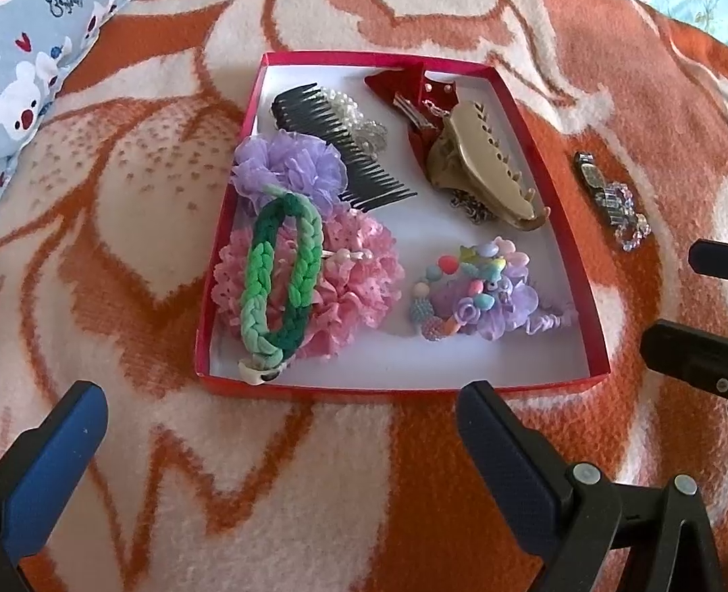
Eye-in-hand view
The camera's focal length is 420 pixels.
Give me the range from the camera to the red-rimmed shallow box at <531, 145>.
about 10.9 inches
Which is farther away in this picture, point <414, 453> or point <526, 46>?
point <526, 46>
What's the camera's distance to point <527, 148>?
about 11.1 inches
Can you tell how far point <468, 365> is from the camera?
about 8.5 inches
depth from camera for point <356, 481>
about 6.8 inches
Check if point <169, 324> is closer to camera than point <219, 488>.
no
